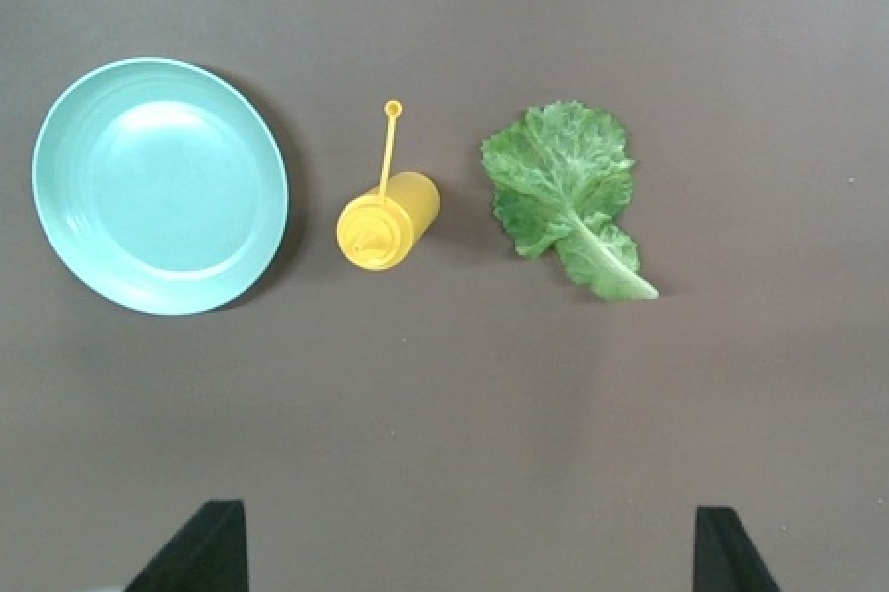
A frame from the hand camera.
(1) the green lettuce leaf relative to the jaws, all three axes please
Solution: 39 mm to the right, 66 mm up, 436 mm forward.
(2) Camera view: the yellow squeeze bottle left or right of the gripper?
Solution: Left.
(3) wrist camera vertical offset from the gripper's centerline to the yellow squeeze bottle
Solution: 38 mm up.
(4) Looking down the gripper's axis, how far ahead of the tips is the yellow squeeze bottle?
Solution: 307 mm.
